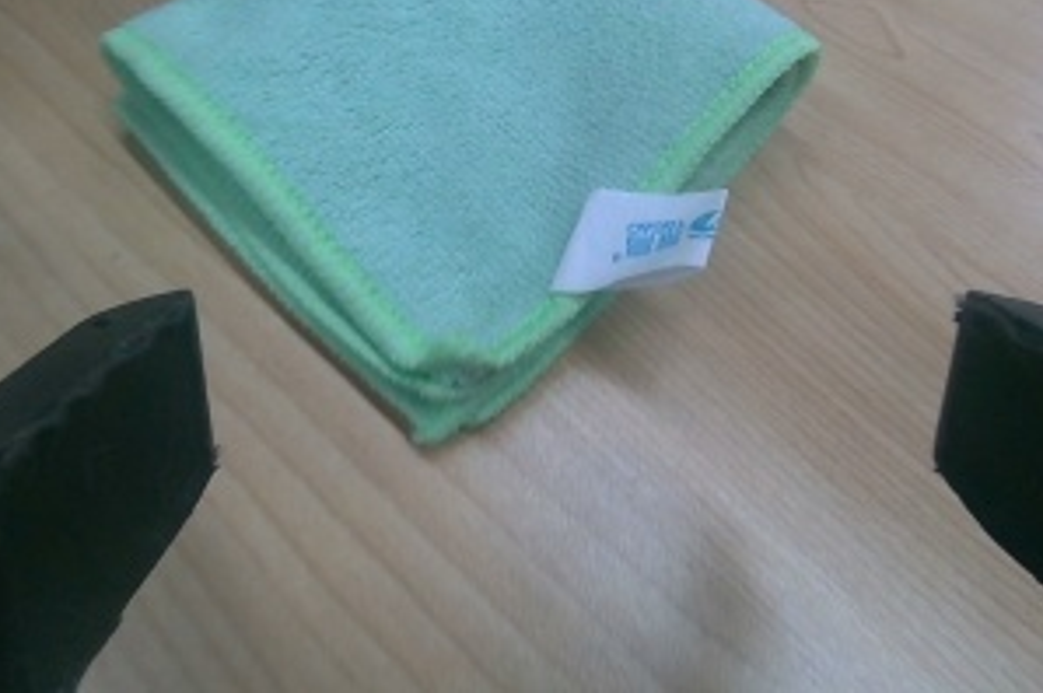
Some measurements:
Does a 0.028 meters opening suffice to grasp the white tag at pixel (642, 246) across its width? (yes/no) yes
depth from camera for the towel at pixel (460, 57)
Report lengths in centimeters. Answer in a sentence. The distance between the lens and the towel at pixel (460, 57) is 16.9 centimeters.
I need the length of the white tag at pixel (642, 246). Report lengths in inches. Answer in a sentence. The object referred to as the white tag at pixel (642, 246) is roughly 1.0 inches long.
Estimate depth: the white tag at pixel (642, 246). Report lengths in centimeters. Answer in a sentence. Relative to the camera, the white tag at pixel (642, 246) sits at a depth of 14.1 centimeters.
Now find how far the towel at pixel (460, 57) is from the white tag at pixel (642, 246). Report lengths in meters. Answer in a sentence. The towel at pixel (460, 57) lies at a distance from the white tag at pixel (642, 246) of about 0.062 meters.
